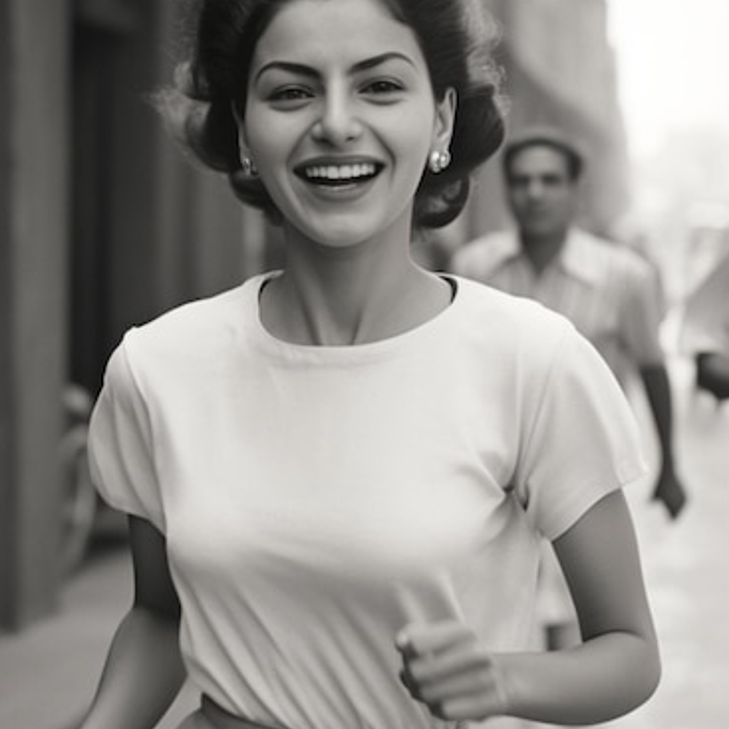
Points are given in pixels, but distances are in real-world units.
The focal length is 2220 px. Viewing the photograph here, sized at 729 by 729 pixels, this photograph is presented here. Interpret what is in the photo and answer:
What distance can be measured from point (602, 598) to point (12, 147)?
22.2 feet

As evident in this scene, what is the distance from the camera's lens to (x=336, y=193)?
2.41m

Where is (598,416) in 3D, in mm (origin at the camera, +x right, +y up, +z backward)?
(254, -56, -2400)

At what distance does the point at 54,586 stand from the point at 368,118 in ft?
23.9

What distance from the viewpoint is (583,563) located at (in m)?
2.42

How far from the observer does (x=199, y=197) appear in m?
13.1

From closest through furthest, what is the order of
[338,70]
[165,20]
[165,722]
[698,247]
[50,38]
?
[338,70], [165,722], [50,38], [165,20], [698,247]

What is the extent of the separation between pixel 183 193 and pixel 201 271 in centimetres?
49

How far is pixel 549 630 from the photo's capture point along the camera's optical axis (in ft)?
22.7

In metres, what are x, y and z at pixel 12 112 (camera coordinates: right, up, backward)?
(-1.41, 1.01, -8.86)

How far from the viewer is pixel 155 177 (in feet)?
41.1

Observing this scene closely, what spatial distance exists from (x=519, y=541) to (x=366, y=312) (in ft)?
1.00

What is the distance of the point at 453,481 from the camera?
2.37m

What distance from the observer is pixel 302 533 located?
7.83 feet

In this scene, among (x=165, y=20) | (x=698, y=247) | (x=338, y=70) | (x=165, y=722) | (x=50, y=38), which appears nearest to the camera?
(x=338, y=70)

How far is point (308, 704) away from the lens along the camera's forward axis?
2.42 metres

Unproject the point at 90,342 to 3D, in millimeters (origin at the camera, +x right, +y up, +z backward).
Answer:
(-1529, 122, -12378)

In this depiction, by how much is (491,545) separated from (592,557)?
0.36ft

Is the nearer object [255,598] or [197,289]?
[255,598]

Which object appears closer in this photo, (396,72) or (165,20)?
(396,72)

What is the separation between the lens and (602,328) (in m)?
7.00

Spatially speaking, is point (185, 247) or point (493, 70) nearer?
point (493, 70)

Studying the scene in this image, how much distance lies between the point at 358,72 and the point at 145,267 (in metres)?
10.2
